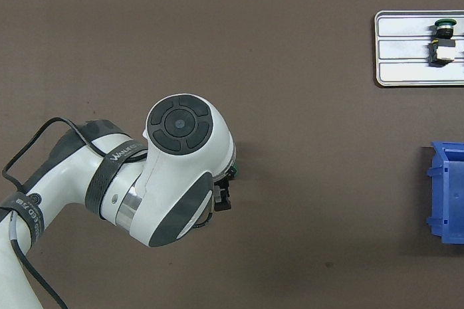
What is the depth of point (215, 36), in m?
0.876
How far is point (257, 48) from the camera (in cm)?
87.6
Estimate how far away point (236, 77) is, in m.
0.869
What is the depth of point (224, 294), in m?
0.835
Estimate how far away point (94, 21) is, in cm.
87.7
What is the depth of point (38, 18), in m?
0.876
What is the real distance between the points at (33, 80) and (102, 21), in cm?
17.0
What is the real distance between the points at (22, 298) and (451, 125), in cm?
76.3
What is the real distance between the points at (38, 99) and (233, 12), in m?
0.404
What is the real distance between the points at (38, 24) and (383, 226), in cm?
75.8
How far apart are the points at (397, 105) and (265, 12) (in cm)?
31.0
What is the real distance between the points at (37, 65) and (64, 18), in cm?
10.5
